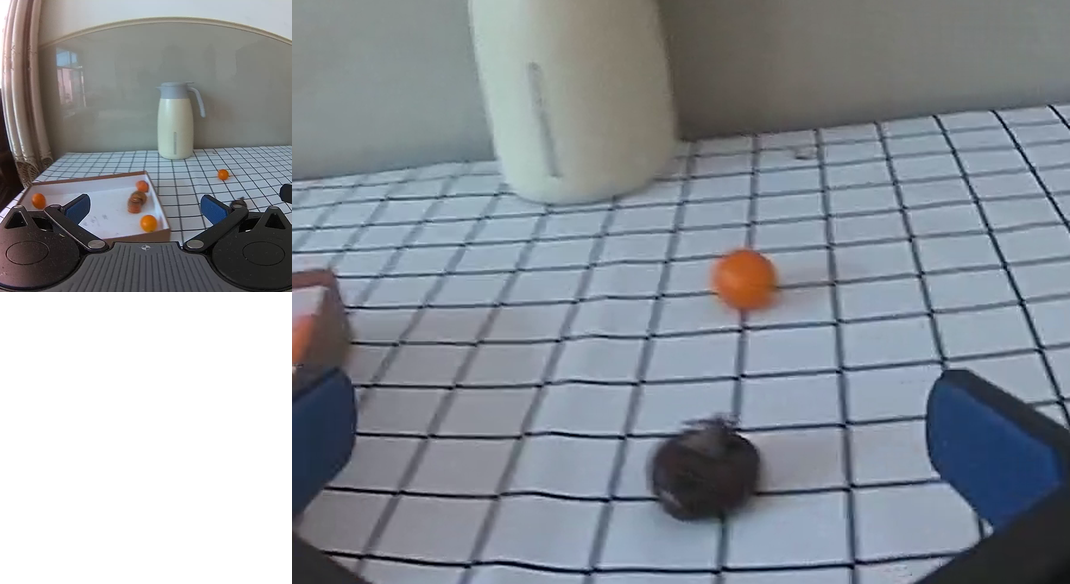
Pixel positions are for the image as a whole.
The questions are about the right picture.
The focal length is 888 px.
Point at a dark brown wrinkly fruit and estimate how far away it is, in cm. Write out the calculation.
Pixel: (708, 471)
Edge pixels: (661, 506), (747, 439)
Span in the image = √((747 − 661)² + (506 − 439)²) = 109 px
True span ≈ 4.1 cm
Depth = focal length × true span / span in the image = 888 × 4.1 / 109 = 33.4 cm
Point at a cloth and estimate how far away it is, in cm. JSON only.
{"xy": [794, 389], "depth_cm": 38.2}
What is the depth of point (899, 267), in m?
0.47
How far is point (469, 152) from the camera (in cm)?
74.0
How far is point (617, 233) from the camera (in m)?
0.56
